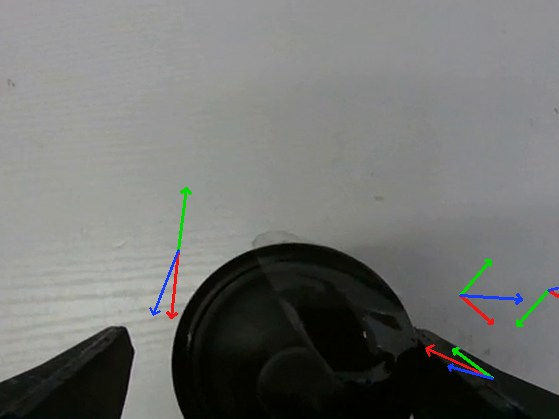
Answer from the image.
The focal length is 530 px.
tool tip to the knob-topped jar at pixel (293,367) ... 30 millimetres
